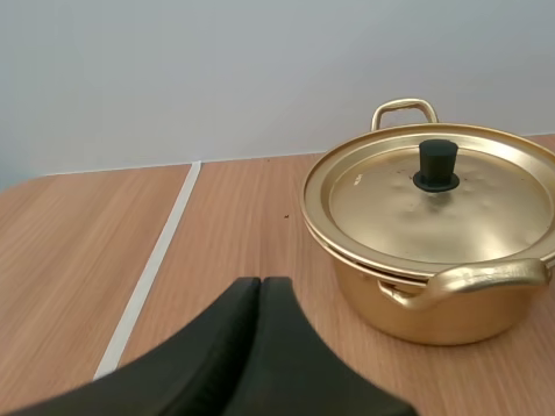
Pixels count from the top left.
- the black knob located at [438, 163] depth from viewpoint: 10 inches
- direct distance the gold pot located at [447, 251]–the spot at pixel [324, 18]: 11 inches
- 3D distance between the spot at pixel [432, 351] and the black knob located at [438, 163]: 4 inches
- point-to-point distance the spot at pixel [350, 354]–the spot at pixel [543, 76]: 14 inches
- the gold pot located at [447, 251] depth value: 9 inches
